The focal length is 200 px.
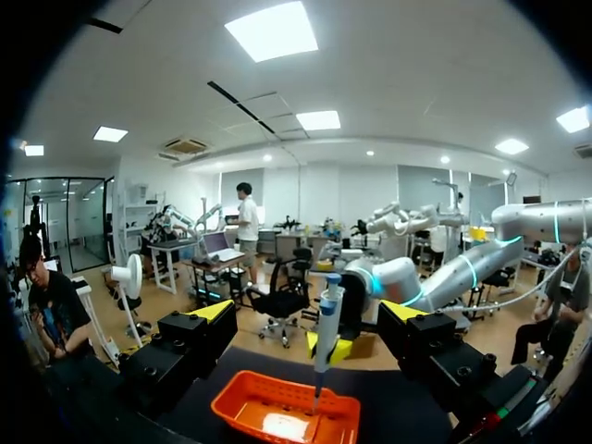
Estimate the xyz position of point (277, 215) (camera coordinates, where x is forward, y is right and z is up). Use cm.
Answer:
(524.4, -72.8, 41.3)

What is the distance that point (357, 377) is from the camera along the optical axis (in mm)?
442

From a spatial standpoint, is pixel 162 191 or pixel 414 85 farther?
pixel 162 191

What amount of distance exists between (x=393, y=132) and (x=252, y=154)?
2914 mm

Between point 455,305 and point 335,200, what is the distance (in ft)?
12.481

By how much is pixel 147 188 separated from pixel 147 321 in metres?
3.165

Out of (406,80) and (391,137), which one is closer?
(406,80)

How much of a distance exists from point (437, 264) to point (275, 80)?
4.237m

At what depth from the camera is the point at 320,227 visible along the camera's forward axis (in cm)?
436.0

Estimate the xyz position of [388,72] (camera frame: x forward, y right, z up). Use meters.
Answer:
(1.333, 0.819, 1.570)

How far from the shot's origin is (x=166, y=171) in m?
3.998

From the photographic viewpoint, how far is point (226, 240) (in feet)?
7.334

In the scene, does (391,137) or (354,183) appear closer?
(391,137)

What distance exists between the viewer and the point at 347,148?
366.6cm

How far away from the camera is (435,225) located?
125.3 cm

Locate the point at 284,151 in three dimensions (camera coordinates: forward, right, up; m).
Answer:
(3.882, -0.434, 1.687)

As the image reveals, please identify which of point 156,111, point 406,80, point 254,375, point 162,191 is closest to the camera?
point 254,375

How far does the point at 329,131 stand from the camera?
10.255 ft

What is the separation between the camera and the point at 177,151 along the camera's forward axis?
325.3 cm

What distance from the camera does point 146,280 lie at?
107.29 inches

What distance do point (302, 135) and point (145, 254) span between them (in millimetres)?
3789

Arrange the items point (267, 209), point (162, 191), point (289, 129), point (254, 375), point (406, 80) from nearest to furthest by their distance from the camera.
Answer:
point (254, 375)
point (406, 80)
point (289, 129)
point (162, 191)
point (267, 209)

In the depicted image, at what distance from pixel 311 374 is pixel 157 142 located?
4151mm
